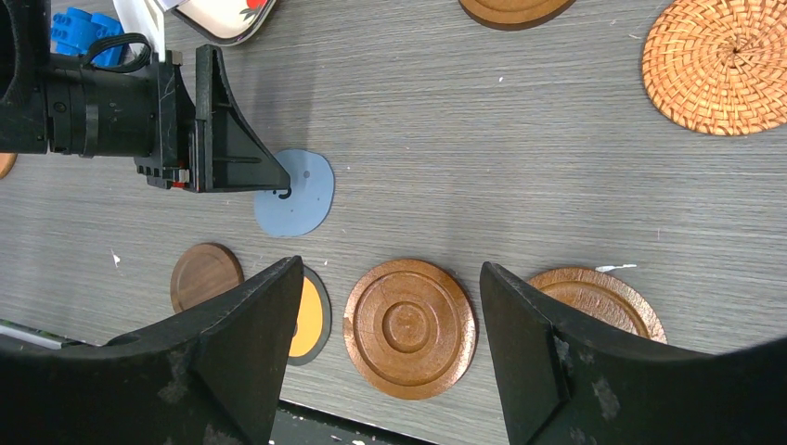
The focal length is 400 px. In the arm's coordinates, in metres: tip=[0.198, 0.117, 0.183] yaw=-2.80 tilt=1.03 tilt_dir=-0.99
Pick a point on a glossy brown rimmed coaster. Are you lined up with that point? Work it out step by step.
Glossy brown rimmed coaster: pixel (408, 312)
Where the gripper would land if lowered vertically: (472, 268)
Gap right in the image ≈ -0.050 m
Gap up in the image ≈ -0.036 m
Image right, in the arm's axes = (cos(yaw), sin(yaw)) = (cos(-2.80), sin(-2.80)) = (-0.942, -0.335)
Image up, in the arm's axes = (-sin(yaw), cos(yaw)) = (0.335, -0.942)
Move = gap right × image right + gap up × image up = -0.050 × (-0.942, -0.335) + (-0.036) × (0.335, -0.942) = (0.035, 0.051) m
New position = tip + move = (0.198, 0.117) + (0.035, 0.051) = (0.233, 0.168) m
Distance to move = √(0.035² + 0.051²) = 0.062 m
Lined up (within 0.02 m)? 0.062 ≥ 0.02, so no
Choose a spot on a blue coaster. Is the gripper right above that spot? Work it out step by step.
Blue coaster: pixel (290, 217)
Where the gripper would land if lowered vertically: (472, 268)
Gap right in the image ≈ -0.165 m
Gap up in the image ≈ 0.045 m
Image right, in the arm's axes = (cos(yaw), sin(yaw)) = (cos(-2.80), sin(-2.80)) = (-0.942, -0.335)
Image up, in the arm's axes = (-sin(yaw), cos(yaw)) = (0.335, -0.942)
Move = gap right × image right + gap up × image up = -0.165 × (-0.942, -0.335) + 0.045 × (0.335, -0.942) = (0.171, 0.013) m
New position = tip + move = (0.198, 0.117) + (0.171, 0.013) = (0.369, 0.130) m
Distance to move = √(0.171² + 0.013²) = 0.171 m
Lined up (within 0.02 m)? 0.171 ≥ 0.02, so no
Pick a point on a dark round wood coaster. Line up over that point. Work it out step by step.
Dark round wood coaster: pixel (209, 273)
Where the gripper would land if lowered vertically: (472, 268)
Gap right in the image ≈ -0.256 m
Gap up in the image ≈ -0.008 m
Image right, in the arm's axes = (cos(yaw), sin(yaw)) = (cos(-2.80), sin(-2.80)) = (-0.942, -0.335)
Image up, in the arm's axes = (-sin(yaw), cos(yaw)) = (0.335, -0.942)
Move = gap right × image right + gap up × image up = -0.256 × (-0.942, -0.335) + (-0.008) × (0.335, -0.942) = (0.238, 0.093) m
New position = tip + move = (0.198, 0.117) + (0.238, 0.093) = (0.436, 0.210) m
Distance to move = √(0.238² + 0.093²) = 0.256 m
Lined up to begin with (within 0.02 m)? 0.256 ≥ 0.02, so no
